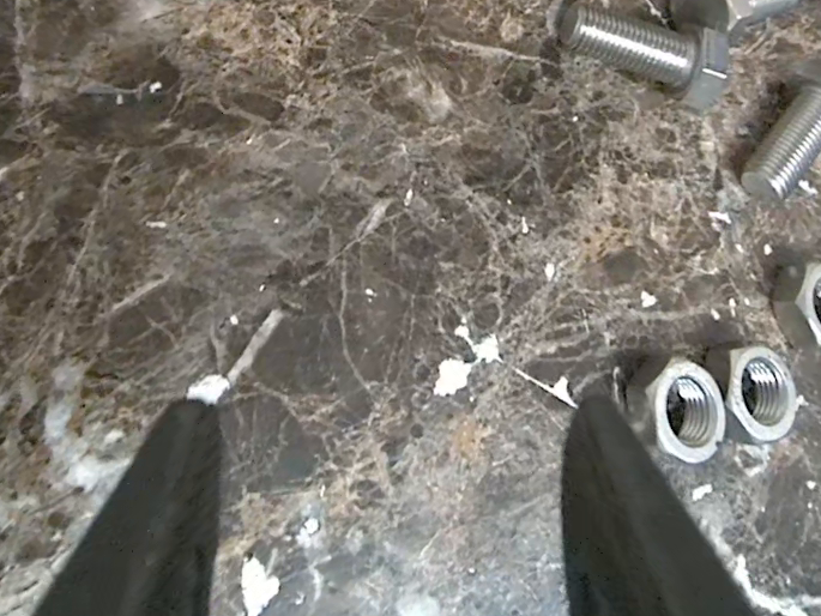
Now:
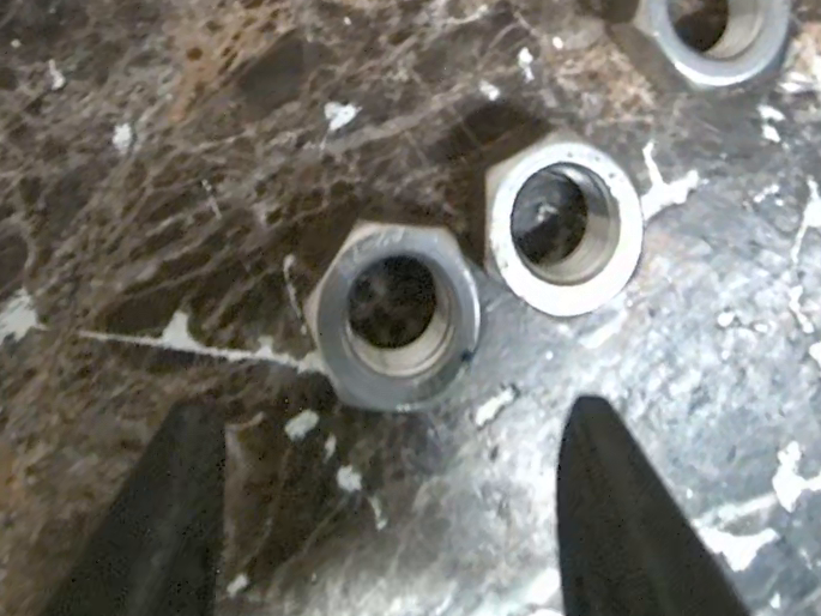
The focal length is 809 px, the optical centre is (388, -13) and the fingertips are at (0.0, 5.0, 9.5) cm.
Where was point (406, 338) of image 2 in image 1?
[684, 429]
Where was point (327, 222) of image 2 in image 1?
[635, 355]
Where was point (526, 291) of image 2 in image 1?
[745, 422]
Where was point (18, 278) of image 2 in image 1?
[492, 328]
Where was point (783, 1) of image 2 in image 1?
out of view
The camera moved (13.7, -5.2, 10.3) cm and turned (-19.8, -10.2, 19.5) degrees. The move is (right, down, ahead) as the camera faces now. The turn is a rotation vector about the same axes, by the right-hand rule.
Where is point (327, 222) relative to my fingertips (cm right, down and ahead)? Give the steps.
Match in image 1: (635, 355)
Lens distortion: small
Corrected for the turn = (635, 355) rotated by (19.8, 10.2, -19.5) degrees = (842, -52)
Parallax in x = 842 - 327 = 515 px
Pixels from centre = 842 - 388 = 454 px
Depth = (focal length * move right - pixels from centre * move ahead) / parallax = (809 * 13.7 - 454 * 10.3) / 515 = (11083.3 - 4676.2) / 515 = 6407.1 / 515 = 12.4 cm
Right of the camera: about -0.9 cm
Down from the camera: about 3.4 cm
Offset = (right, down, depth) - fingertips = (-0.9, 3.4, 12.4) - (0.0, 5.0, 9.5) = (-0.9, -1.6, 2.9) cm
Between the fingers? no
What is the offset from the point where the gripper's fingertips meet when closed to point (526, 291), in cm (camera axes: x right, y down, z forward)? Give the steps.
Match in image 1: (745, 422)
Lens distortion: small
Corrected for the turn = (745, 422) rotated by (19.8, 10.2, -19.5) degrees = (972, -25)
Parallax in x = 972 - 526 = 446 px
Pixels from centre = 972 - 388 = 584 px
Depth = (focal length * move right - pixels from centre * move ahead) / parallax = (809 * 13.7 - 584 * 10.3) / 446 = (11083.3 - 6015.2) / 446 = 5068.1 / 446 = 11.4 cm
Right of the camera: about 1.9 cm
Down from the camera: about 4.0 cm
Offset = (right, down, depth) - fingertips = (1.9, 4.0, 11.4) - (0.0, 5.0, 9.5) = (1.9, -1.0, 1.9) cm
Between the fingers? no
